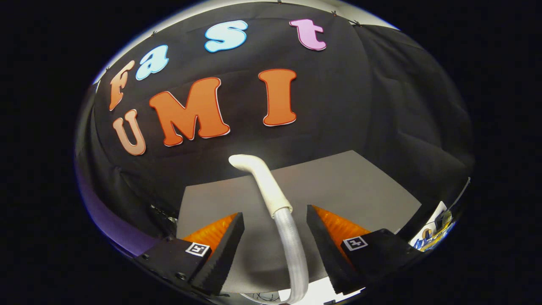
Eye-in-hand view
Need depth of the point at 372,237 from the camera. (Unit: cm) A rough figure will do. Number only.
6
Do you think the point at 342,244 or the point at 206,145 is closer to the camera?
point at 342,244
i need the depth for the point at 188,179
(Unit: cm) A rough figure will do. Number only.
72
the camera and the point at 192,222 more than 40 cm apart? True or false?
False
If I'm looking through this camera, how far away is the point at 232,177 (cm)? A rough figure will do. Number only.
79
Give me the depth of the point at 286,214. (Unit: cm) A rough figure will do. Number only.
18
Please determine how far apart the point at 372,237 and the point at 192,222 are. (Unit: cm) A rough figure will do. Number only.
29
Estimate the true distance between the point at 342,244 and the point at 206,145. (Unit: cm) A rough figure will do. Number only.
71
